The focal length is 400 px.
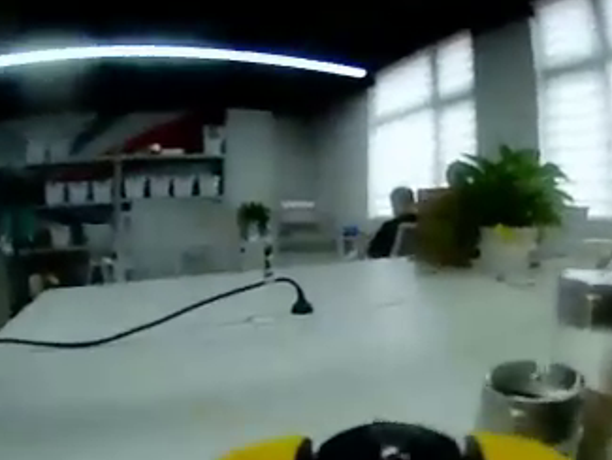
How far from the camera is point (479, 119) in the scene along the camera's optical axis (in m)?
3.064

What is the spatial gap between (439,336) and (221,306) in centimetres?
41.0

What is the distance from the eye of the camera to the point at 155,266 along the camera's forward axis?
1.463 m

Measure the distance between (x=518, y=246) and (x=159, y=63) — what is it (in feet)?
15.562

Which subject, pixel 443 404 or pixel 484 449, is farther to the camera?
pixel 443 404

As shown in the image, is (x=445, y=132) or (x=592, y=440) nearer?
(x=592, y=440)

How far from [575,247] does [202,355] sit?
123.1 centimetres

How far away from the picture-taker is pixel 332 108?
5549mm

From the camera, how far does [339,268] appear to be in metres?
1.236

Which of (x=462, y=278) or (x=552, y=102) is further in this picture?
(x=552, y=102)

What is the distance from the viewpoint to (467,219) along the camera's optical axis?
1073 millimetres

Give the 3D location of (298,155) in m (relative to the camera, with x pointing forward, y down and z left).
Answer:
(5.783, -1.097, 0.132)

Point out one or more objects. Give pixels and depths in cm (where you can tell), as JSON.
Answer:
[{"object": "white table", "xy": [117, 421], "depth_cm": 27.6}, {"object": "short metal-lidded jar", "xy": [537, 402], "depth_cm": 11.4}, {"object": "potted plant", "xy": [503, 198], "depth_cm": 98.3}, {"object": "black cable", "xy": [136, 325]}]

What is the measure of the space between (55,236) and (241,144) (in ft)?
9.467

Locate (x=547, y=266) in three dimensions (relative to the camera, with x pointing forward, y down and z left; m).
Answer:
(1.060, 0.106, -0.747)

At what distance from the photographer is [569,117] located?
7.356 feet

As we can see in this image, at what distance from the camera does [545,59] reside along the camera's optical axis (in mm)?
2386

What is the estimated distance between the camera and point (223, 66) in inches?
188.68
